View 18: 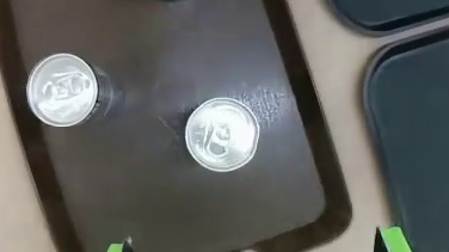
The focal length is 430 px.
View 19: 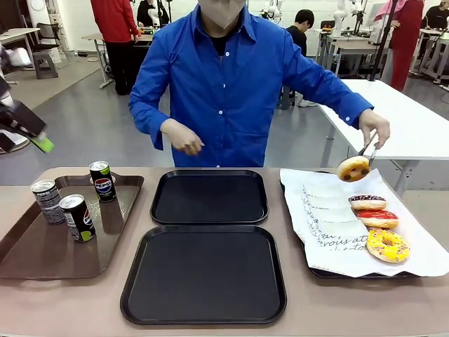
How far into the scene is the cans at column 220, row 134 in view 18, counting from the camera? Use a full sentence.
The distance from the camera to the cans at column 220, row 134 in view 18 is 30.0 centimeters.
